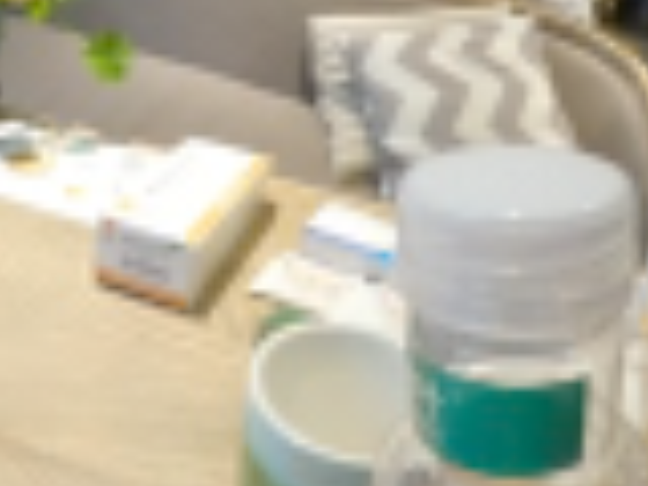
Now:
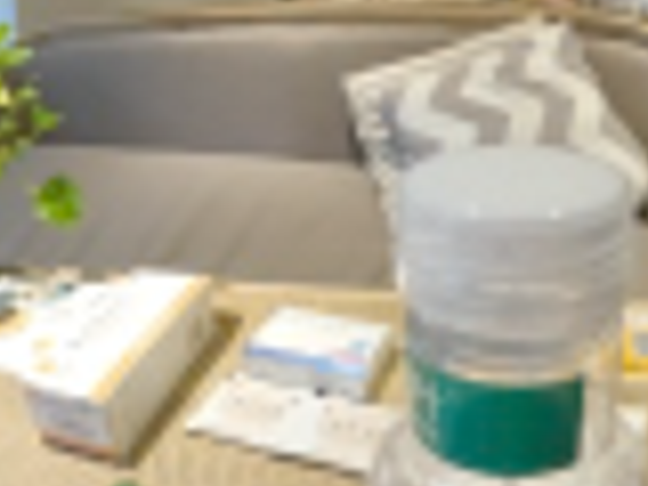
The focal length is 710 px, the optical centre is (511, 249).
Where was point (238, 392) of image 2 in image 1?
[293, 269]
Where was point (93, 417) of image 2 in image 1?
[177, 260]
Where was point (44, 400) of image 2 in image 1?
[121, 237]
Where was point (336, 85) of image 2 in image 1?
[301, 21]
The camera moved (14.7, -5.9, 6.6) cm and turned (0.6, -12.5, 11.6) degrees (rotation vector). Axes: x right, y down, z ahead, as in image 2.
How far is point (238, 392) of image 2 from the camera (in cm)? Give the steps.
Match in image 1: (293, 269)
Lens distortion: too large to triangulate
Depth by eye ≈ 45.5 cm
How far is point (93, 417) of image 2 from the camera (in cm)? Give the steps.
Match in image 1: (177, 260)
Lens distortion: too large to triangulate
Depth by eye ≈ 36.7 cm
